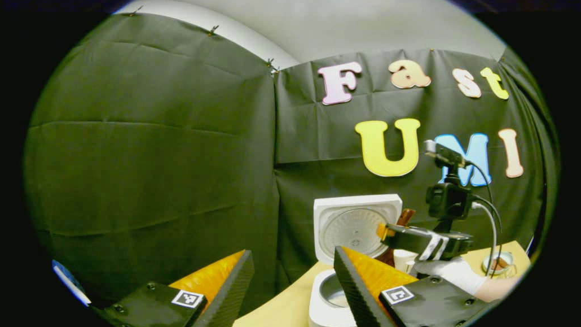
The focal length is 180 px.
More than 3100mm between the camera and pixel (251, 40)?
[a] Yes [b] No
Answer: [b]
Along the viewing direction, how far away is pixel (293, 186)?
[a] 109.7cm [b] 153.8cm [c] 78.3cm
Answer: [a]
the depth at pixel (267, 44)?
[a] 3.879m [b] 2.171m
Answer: [b]
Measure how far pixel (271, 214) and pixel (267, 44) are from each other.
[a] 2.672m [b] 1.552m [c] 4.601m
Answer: [a]
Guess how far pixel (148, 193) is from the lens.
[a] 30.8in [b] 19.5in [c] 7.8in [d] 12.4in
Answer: [b]
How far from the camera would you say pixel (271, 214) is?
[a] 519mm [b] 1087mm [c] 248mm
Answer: [b]
